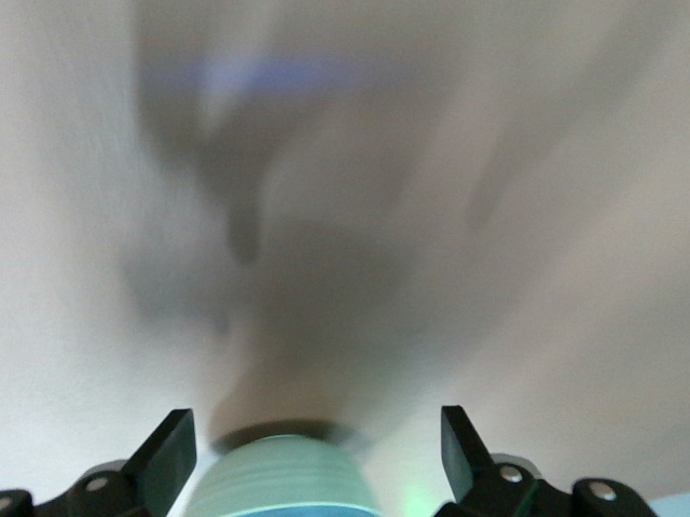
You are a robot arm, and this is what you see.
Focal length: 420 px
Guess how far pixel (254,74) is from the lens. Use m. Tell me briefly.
Maybe 0.131m.
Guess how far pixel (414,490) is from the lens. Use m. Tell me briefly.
Maybe 0.423m.
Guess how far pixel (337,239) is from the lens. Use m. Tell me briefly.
Maybe 0.182m.
